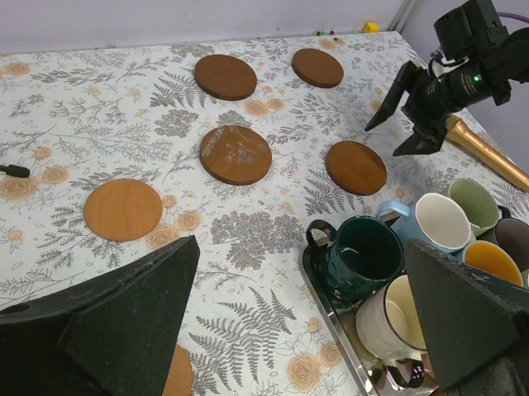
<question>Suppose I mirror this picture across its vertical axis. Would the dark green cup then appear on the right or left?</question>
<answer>left</answer>
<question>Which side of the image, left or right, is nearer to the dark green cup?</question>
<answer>right</answer>
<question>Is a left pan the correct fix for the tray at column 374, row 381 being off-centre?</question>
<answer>no</answer>
